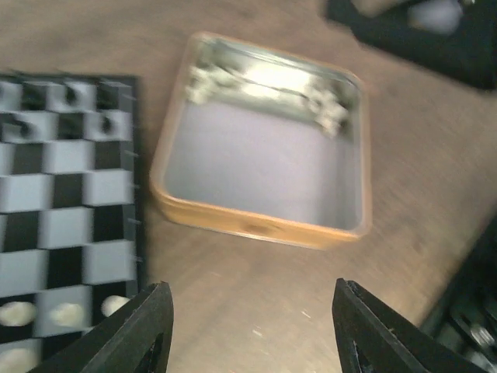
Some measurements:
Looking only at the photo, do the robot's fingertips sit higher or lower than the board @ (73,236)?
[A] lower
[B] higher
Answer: [A] lower
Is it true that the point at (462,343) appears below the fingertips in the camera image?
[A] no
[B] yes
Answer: [B] yes
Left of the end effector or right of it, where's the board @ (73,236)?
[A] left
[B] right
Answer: [A] left
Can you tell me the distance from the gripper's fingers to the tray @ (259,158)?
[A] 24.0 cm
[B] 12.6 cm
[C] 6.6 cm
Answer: [A] 24.0 cm
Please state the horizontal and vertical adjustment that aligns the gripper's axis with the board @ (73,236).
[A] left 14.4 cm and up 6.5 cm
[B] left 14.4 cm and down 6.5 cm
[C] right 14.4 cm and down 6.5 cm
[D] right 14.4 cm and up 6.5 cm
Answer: [B] left 14.4 cm and down 6.5 cm
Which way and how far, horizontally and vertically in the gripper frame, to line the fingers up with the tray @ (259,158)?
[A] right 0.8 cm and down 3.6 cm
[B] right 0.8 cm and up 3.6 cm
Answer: [A] right 0.8 cm and down 3.6 cm
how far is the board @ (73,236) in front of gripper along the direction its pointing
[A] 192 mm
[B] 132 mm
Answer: [B] 132 mm
